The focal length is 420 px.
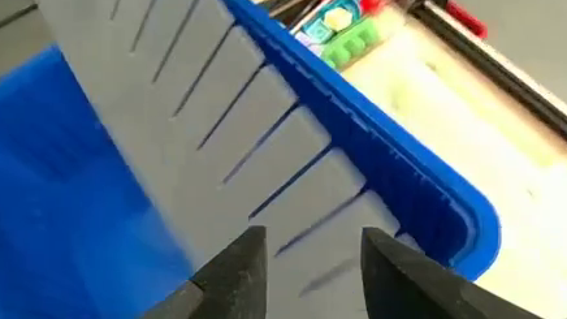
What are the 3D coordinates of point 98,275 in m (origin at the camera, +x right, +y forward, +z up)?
(-0.270, 0.599, -0.168)

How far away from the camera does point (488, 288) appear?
1.636 feet

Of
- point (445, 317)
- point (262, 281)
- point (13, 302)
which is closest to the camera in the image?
point (445, 317)

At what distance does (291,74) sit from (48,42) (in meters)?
2.263

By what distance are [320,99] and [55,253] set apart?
430 millimetres

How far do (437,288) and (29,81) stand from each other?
677mm

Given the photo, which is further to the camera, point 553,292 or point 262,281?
point 553,292

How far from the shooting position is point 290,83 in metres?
0.542

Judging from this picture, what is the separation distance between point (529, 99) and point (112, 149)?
2.176 ft

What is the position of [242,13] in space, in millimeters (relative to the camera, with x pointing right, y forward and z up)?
(-54, 555, 191)

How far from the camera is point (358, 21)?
2.352 ft

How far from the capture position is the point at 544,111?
23.11 inches

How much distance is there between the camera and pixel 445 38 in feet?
2.299

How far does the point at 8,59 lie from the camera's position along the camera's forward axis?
2.282 meters

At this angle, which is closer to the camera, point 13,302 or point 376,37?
point 13,302

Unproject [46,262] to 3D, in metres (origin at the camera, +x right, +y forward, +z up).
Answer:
(-0.312, 0.540, -0.135)

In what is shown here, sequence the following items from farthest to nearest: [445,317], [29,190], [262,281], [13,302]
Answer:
[29,190] → [13,302] → [262,281] → [445,317]

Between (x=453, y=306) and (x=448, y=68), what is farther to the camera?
(x=448, y=68)

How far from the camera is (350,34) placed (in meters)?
0.709

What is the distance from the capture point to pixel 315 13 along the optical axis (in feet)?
2.432

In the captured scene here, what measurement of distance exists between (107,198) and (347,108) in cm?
43.3

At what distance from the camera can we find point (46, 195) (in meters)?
0.675

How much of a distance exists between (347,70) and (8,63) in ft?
7.450
